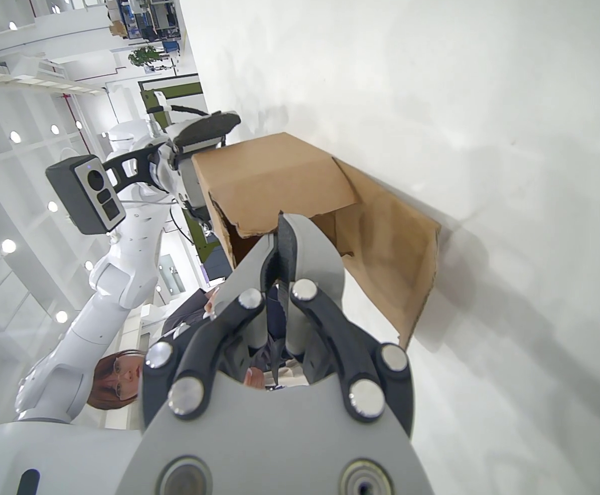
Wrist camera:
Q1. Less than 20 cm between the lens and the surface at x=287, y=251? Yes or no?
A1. yes

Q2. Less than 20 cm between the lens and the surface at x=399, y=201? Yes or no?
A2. yes

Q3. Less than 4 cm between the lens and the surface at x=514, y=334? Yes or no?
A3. no

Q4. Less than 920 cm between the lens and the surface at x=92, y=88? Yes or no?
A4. yes

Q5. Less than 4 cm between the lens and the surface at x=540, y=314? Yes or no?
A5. no

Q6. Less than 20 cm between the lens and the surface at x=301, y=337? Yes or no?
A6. yes

